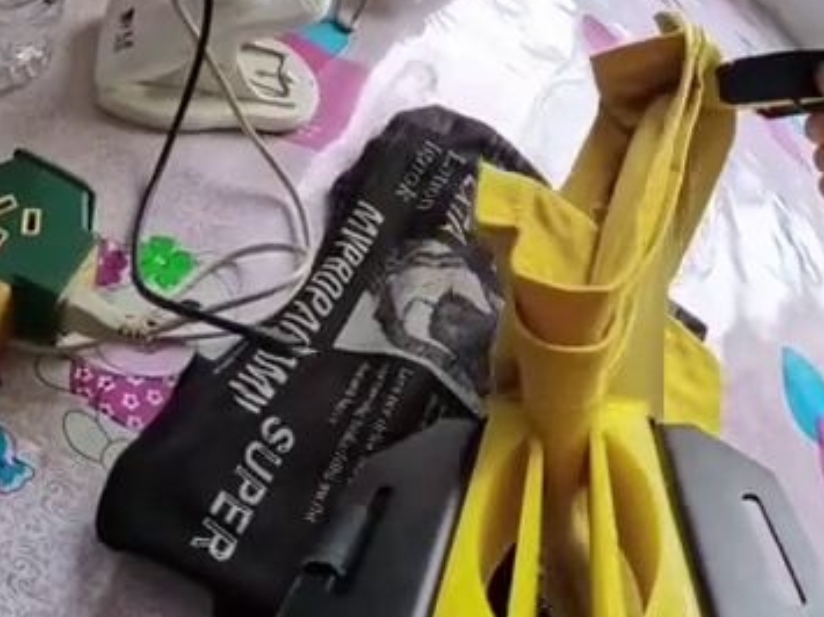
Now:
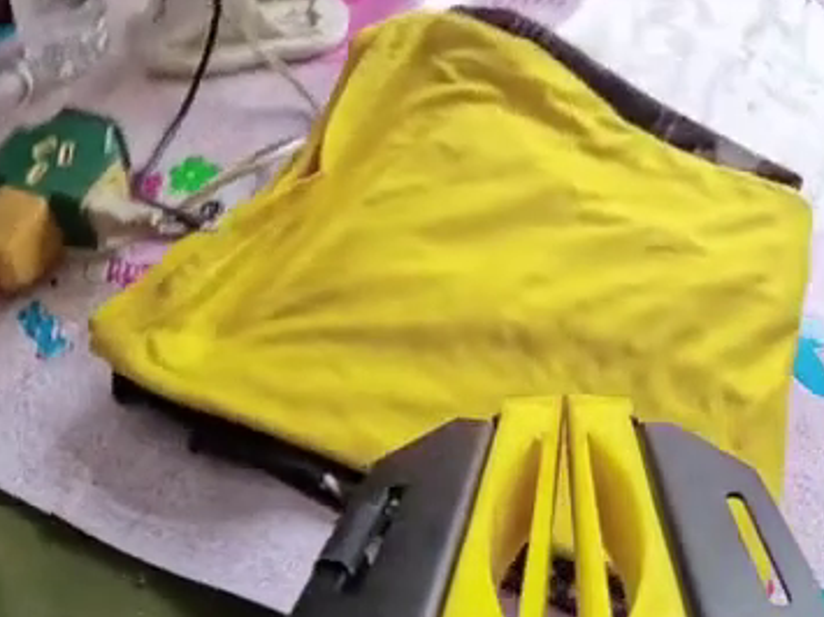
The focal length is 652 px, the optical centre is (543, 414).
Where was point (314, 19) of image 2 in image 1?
[285, 85]
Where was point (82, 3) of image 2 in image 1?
[47, 8]
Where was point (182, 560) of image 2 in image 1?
out of view
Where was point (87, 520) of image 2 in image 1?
out of view
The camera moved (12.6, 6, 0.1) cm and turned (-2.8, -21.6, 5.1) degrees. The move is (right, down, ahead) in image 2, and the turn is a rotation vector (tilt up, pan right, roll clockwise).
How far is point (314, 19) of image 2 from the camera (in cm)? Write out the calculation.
In image 1: (285, 85)
Lens distortion: too large to triangulate
Depth by eye ≈ 40.2 cm
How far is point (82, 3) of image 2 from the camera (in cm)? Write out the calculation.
In image 1: (47, 8)
Lens distortion: too large to triangulate
Depth by eye ≈ 30.0 cm
